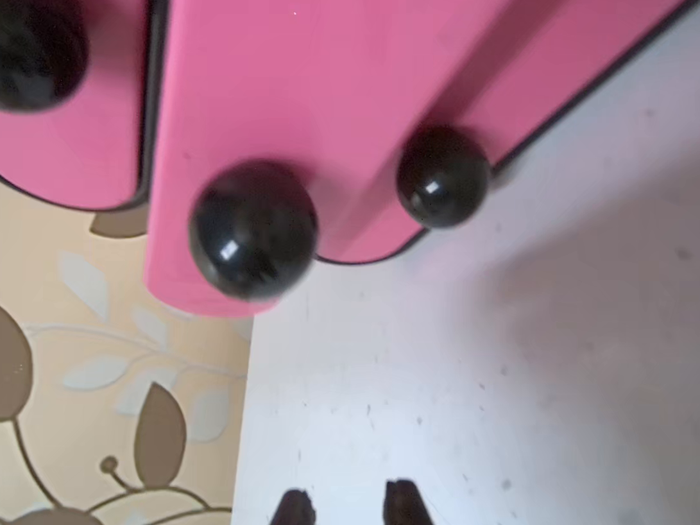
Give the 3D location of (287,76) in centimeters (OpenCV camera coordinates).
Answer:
(-1.2, -3.3, 8.3)

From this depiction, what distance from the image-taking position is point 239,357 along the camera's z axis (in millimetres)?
587

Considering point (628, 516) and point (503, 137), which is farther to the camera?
point (503, 137)

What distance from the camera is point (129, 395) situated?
0.510 m

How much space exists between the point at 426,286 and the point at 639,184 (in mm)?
98

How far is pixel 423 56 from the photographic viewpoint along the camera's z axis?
0.266 ft

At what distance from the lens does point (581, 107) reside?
137 millimetres

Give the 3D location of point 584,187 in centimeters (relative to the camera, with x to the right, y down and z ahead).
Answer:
(7.1, -2.1, 13.2)

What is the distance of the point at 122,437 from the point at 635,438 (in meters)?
0.535

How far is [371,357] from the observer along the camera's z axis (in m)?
0.238

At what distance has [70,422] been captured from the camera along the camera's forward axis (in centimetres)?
47.5

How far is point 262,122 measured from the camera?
0.299 ft

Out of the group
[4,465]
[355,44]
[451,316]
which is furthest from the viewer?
[4,465]

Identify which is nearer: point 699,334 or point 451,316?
point 699,334

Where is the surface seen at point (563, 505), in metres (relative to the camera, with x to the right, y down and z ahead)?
(0.061, 0.065, 0.123)

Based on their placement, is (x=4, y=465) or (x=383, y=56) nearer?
(x=383, y=56)

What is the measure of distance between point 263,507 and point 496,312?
301mm

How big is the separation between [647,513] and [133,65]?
0.540 feet

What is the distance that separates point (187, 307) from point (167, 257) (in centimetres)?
3.5

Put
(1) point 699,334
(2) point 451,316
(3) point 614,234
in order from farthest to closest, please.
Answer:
(2) point 451,316 > (3) point 614,234 > (1) point 699,334

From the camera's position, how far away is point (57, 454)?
0.462 m

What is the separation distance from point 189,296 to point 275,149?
0.078 metres

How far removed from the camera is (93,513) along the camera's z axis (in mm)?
465
